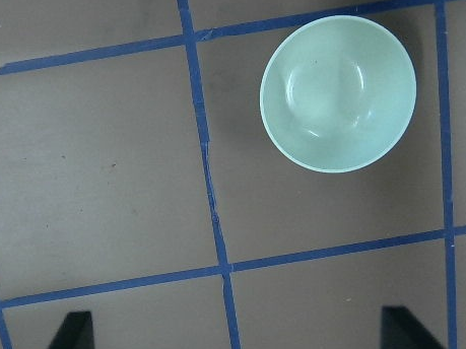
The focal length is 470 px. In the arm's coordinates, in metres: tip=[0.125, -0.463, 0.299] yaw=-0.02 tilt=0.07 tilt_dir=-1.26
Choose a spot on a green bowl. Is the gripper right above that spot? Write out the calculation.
Green bowl: pixel (337, 88)
Where the gripper would land: (204, 152)
Gap right in the picture ~ 0.129 m
Gap up in the picture ~ 0.061 m
Picture right, in the arm's axes = (cos(yaw), sin(yaw)) = (cos(-0.02), sin(-0.02)) = (1.000, -0.020)
Picture up, in the arm's axes = (-sin(yaw), cos(yaw)) = (0.020, 1.000)
Move = gap right * picture right + gap up * picture up = 0.129 * (1.000, -0.020) + 0.061 * (0.020, 1.000) = (0.130, 0.058) m
Goal = tip + move = (0.125, -0.463) + (0.130, 0.058) = (0.255, -0.405) m
Length of the move = sqrt(0.130**2 + 0.058**2) = 0.142 m
Lined up (within 0.02 m)? 0.142 >= 0.02, so no
